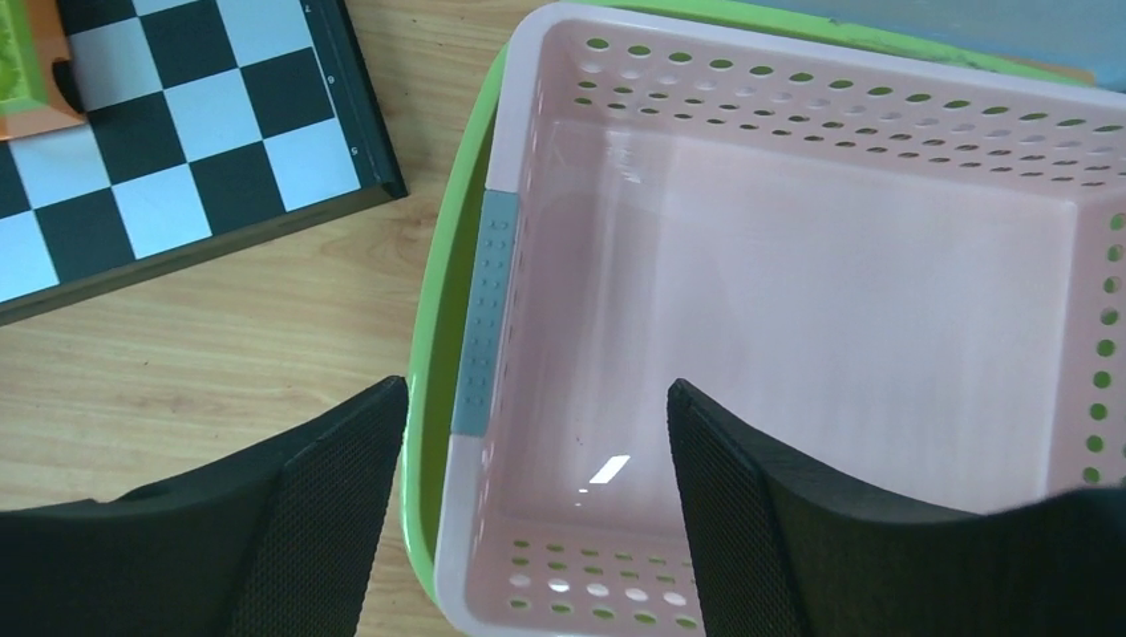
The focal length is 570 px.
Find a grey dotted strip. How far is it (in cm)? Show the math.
Position in the image: (502, 202)
Edges: (468, 434), (503, 192)
Size in pixels = sqrt((503 - 468)^2 + (434 - 192)^2) = 245 px
Physical size ≈ 7.8 cm
Distance from the camera = focal length * physical size / size in pixels = 570 * 7.8 / 245 = 18.1 cm
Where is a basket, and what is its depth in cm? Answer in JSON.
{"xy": [440, 325], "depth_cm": 22.7}
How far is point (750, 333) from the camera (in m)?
0.275
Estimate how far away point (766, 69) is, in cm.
20.5
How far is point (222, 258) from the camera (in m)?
0.298
